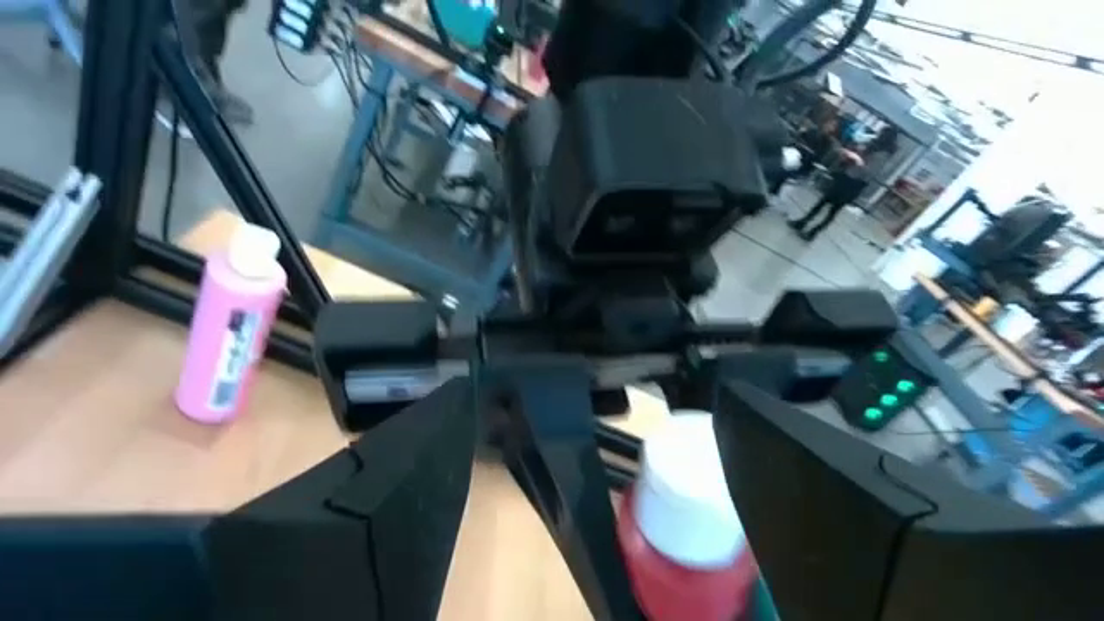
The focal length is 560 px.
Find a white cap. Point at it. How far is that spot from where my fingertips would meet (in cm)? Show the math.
Where the fingertips would meet: pixel (604, 401), depth ≈ 10.9 cm
White cap: pixel (683, 509), depth ≈ 11.1 cm
Forward = object depth − fingertip depth = 11.1 − 10.9 = 0.2 cm
Right of the fingertips ≈ 1.6 cm
Down from the fingertips ≈ 2.2 cm
Total distance = √(forward² + right² + down²) = √(0.2² + 1.6² + 2.2²) = 2.7 cm
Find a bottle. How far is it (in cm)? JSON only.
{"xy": [244, 282], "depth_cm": 36.7}
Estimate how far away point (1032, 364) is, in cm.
266.8
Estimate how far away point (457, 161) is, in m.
2.736
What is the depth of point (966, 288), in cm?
332.3
